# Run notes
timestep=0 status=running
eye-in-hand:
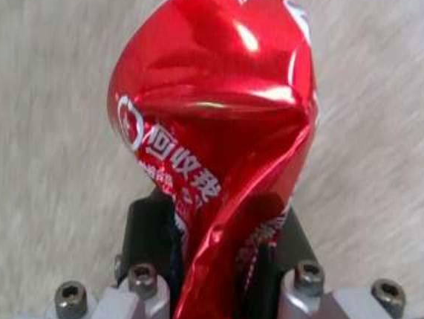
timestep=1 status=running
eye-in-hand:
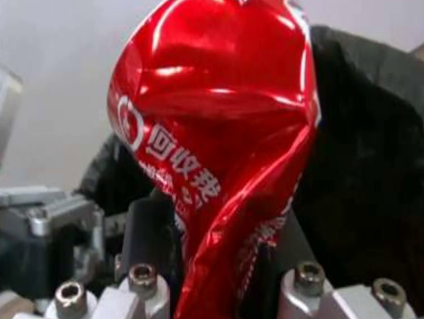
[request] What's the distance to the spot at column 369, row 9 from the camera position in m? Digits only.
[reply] 0.726
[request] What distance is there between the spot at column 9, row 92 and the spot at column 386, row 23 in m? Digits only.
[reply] 0.754
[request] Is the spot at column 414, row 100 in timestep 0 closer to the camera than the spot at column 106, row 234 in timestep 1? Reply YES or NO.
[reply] YES.
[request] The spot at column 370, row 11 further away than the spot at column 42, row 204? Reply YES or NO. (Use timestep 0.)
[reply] YES.
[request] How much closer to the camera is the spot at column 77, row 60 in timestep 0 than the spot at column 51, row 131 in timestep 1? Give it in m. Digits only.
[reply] 0.330
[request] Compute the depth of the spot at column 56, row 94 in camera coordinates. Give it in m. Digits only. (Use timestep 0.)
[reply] 0.160
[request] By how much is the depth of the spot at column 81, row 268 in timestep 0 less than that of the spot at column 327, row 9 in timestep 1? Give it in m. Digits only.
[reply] 0.525
